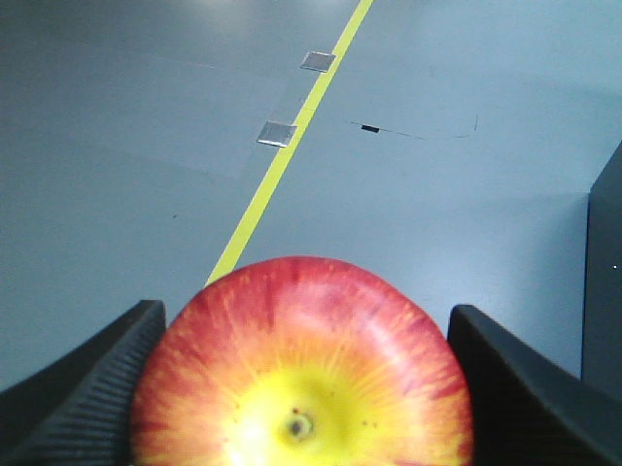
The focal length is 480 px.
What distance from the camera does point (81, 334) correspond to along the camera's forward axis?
1.308 m

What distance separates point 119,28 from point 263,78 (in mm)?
793

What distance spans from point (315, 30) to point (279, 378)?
84.73 inches

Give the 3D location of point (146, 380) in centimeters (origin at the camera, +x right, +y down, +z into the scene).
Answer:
(-3.3, 3.3, 9.9)

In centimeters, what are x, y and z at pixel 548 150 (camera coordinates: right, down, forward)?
(78.2, -22.1, 157.6)

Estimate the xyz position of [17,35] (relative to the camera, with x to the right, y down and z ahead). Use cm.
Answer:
(-132.9, -83.7, 220.4)

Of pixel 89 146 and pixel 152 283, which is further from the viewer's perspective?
pixel 89 146

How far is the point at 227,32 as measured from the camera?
211.3 cm

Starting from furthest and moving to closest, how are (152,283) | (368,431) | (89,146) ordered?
(89,146), (152,283), (368,431)

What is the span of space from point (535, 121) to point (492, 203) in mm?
408

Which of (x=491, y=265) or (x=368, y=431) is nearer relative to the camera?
(x=368, y=431)

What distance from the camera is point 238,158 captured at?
165.6cm

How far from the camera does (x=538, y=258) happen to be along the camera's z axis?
1345mm

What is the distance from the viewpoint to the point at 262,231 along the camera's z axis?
1.467 meters

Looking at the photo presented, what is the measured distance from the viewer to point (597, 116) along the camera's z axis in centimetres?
165.3

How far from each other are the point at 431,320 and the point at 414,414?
23 mm

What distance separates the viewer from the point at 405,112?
1.732 meters

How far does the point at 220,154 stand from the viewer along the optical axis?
1.671 meters

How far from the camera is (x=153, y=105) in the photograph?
1.852 m

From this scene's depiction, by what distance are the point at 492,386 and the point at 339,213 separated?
1.390 metres

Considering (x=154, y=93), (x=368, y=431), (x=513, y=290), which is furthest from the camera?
(x=154, y=93)

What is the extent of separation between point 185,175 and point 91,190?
31.0 centimetres

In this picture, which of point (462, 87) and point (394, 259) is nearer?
point (394, 259)
